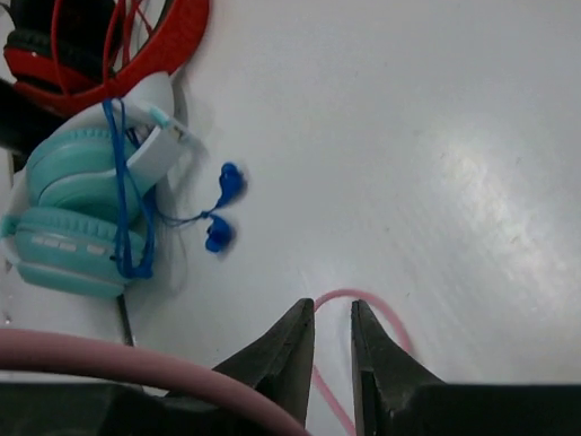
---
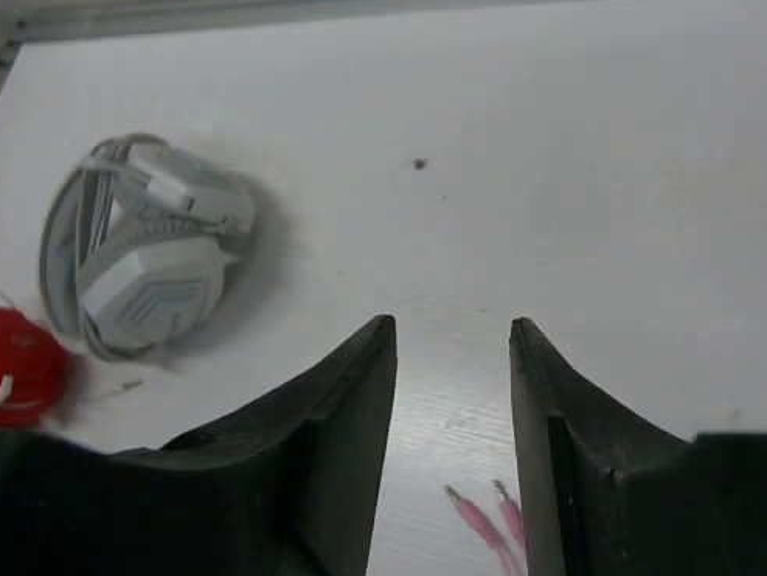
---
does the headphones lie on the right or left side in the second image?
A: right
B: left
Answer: B
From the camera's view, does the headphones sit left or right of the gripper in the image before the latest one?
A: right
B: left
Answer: B
